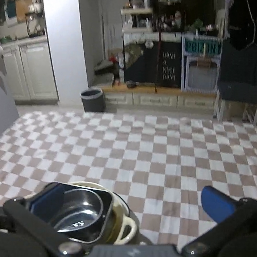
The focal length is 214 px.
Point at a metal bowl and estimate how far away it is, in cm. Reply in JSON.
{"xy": [76, 215], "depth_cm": 36.4}
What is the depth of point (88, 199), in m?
0.368
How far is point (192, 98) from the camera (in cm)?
219.2
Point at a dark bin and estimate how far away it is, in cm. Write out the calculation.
Location: (92, 99)
Endpoints: (81, 100), (105, 100)
Apparent size = 105 - 81 = 24 px
True size: about 26.3 cm
Distance = focal length * true size / apparent size = 214 * 26.3 / 24 = 234.5 cm
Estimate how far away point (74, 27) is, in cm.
198.1
